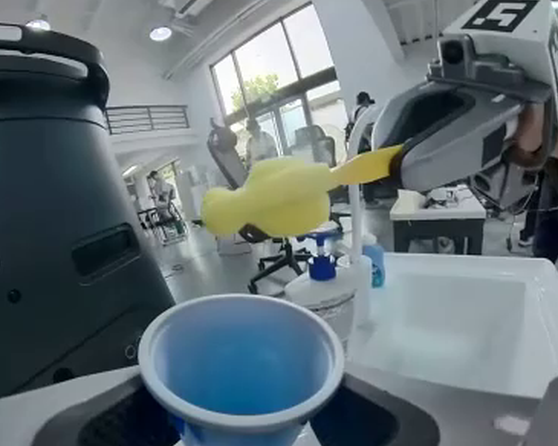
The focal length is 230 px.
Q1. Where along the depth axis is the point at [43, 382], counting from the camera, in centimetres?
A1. 14.5 cm

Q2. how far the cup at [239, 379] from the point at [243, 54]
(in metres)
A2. 6.787 m

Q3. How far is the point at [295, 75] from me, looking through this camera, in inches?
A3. 192.2 in

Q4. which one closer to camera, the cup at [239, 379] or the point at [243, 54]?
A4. the cup at [239, 379]

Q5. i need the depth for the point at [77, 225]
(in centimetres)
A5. 24.2 cm

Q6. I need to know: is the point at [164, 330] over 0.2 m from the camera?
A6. no

